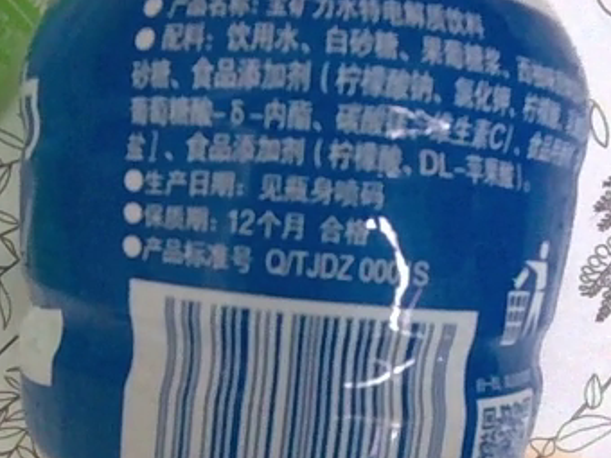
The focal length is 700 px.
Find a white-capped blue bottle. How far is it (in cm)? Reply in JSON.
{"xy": [302, 108], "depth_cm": 6.0}
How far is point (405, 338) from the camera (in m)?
0.062
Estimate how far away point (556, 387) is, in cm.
12.8
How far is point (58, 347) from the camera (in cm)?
6.7
